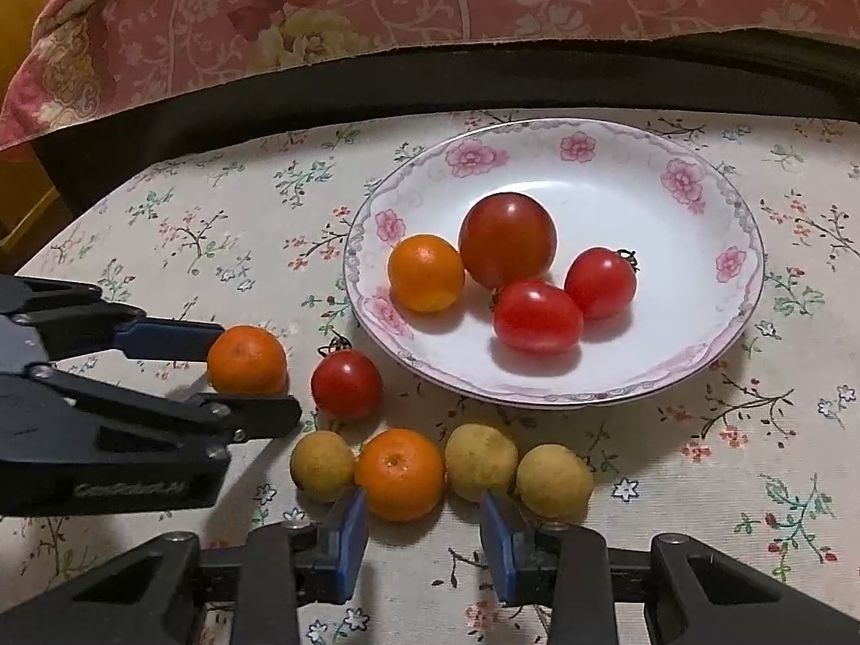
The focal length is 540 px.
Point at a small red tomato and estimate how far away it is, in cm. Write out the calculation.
Location: (536, 316)
Opposite edges: (493, 317), (582, 317)
Size in pixels = 582 - 493 = 89 px
True size ≈ 3.3 cm
Distance from the camera = focal length · true size / size in pixels = 540 · 3.3 / 89 = 20.0 cm
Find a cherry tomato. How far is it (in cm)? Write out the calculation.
Location: (508, 240)
Opposite edges: (460, 250), (554, 225)
Size in pixels = √((554 - 460)² + (250 - 225)²) = 97 px
True size ≈ 4.0 cm
Distance from the camera = focal length · true size / size in pixels = 540 · 4.0 / 97 = 22.3 cm
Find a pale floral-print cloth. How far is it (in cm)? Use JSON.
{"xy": [827, 454], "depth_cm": 16.5}
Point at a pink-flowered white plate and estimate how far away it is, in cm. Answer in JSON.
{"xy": [613, 184], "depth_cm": 25.8}
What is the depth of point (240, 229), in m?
0.319
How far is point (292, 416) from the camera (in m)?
0.215
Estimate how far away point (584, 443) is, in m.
0.194
